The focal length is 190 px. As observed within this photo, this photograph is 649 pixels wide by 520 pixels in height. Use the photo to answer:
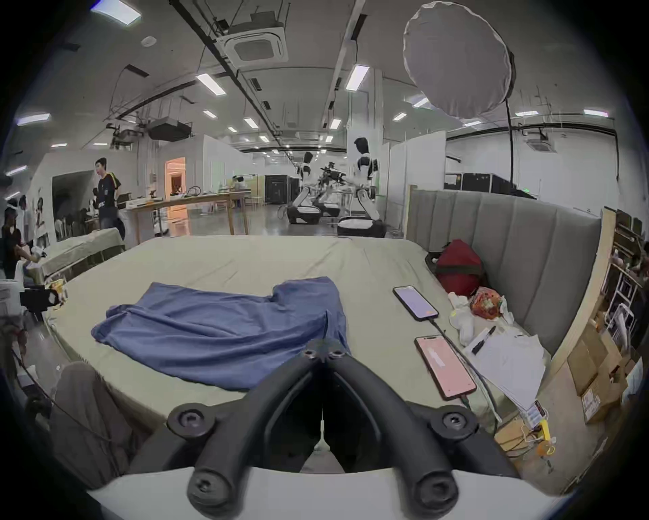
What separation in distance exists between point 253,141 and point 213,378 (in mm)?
9260

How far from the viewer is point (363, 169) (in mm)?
2321

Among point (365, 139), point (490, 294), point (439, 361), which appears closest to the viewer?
point (439, 361)

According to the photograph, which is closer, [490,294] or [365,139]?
[490,294]

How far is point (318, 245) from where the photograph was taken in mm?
1024

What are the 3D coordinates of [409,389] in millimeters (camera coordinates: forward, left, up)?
(257, -144, -219)

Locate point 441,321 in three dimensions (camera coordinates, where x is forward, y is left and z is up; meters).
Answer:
(0.423, -0.305, -0.160)

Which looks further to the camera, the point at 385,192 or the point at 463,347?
the point at 385,192

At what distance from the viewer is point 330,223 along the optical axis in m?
4.049

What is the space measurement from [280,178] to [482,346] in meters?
8.537

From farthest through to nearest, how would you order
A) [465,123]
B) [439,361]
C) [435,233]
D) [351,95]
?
1. [465,123]
2. [351,95]
3. [435,233]
4. [439,361]

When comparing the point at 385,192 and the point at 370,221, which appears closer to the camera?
the point at 370,221

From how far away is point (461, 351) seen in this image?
31.1 cm

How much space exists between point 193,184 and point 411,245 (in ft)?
25.093

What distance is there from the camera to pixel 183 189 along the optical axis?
19.192 feet

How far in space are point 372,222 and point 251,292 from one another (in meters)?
2.308

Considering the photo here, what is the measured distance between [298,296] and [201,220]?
587.7 cm

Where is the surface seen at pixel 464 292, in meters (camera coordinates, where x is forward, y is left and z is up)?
(0.499, -0.444, -0.102)

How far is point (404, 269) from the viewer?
2.422 ft

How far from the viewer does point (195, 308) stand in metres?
0.412

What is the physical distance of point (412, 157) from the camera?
8.992 ft

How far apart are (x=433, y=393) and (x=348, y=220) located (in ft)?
8.472

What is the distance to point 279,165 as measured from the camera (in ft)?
25.399
